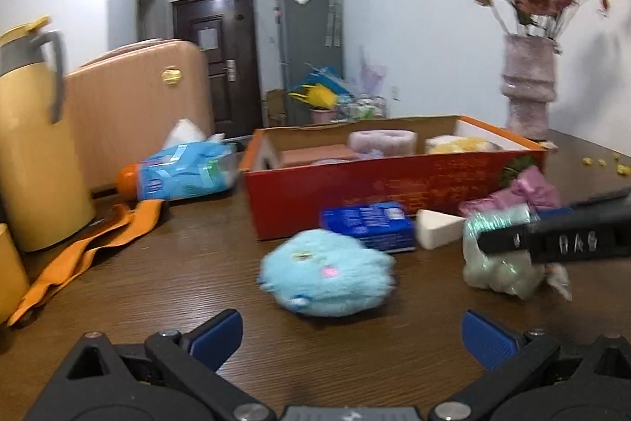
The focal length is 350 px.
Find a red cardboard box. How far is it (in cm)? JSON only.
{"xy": [287, 199], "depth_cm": 31.2}
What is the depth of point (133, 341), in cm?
20.2
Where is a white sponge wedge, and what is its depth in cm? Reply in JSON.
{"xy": [438, 230], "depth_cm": 29.7}
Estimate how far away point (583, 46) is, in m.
0.65
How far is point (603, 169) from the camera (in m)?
0.51
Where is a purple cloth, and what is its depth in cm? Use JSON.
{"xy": [530, 190], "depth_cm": 29.5}
